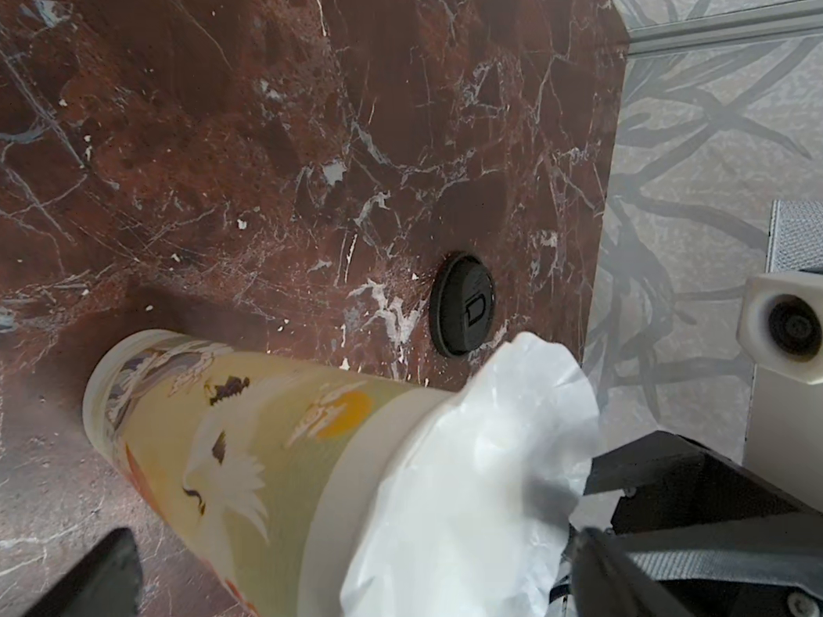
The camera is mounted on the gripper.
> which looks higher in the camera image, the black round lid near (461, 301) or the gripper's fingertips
the black round lid near (461, 301)
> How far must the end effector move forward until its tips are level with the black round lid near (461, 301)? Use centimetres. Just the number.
31.1
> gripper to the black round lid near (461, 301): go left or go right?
right
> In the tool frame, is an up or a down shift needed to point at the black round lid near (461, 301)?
down
